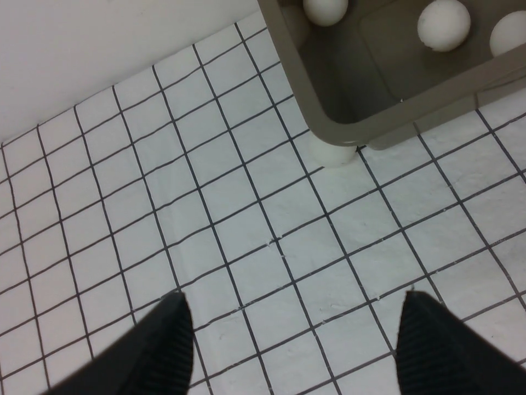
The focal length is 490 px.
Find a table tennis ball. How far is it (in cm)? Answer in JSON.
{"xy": [443, 21], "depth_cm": 39.1}
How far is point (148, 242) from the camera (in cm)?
44.7
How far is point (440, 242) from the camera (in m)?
0.372
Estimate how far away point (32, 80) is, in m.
0.482
